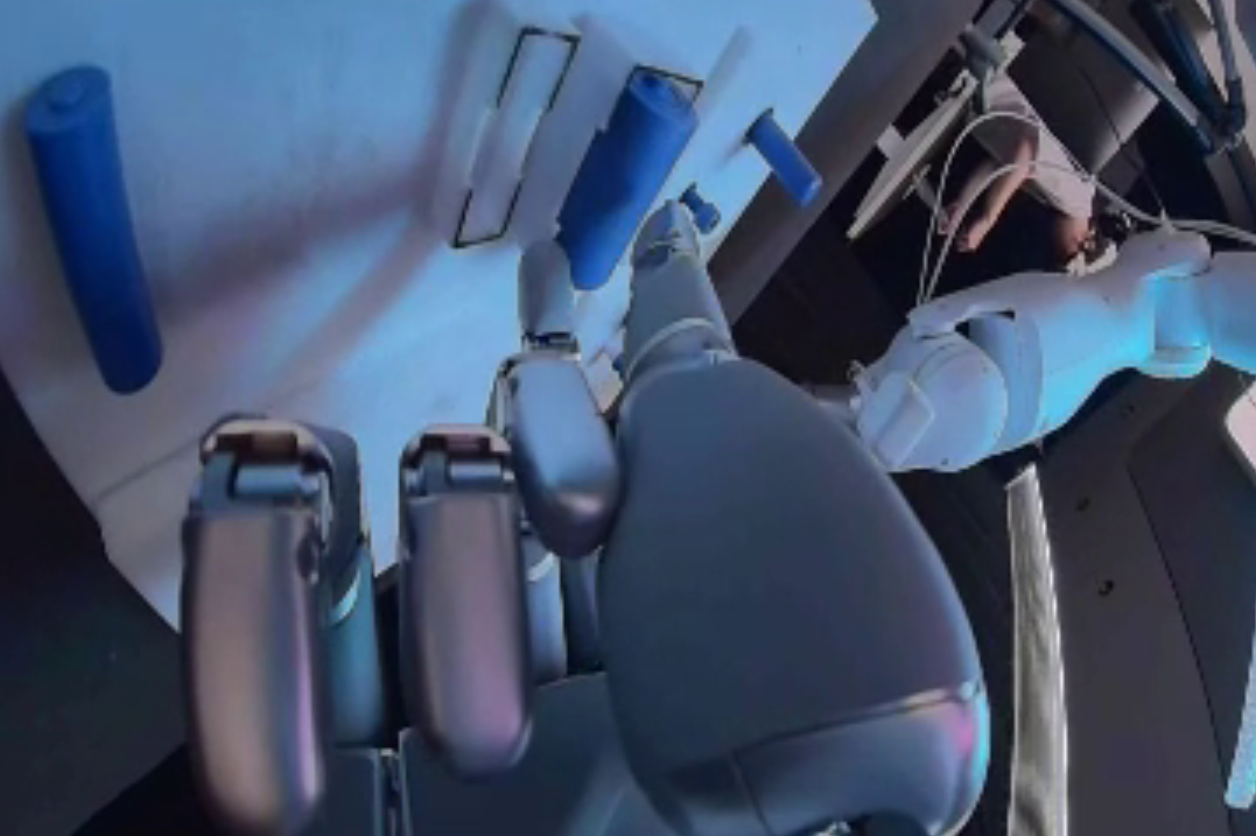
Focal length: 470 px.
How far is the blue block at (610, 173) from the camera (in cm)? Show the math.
True size ≈ 2.2 cm
Edge pixels: (586, 160), (653, 197)
Size in the image = sqrt((653 - 586)^2 + (197 - 160)^2) = 77 px
Depth = focal length * true size / size in the image = 470 * 2.2 / 77 = 13.4 cm
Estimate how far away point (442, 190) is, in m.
0.117
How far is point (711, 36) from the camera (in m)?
0.154
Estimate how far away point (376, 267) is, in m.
0.119
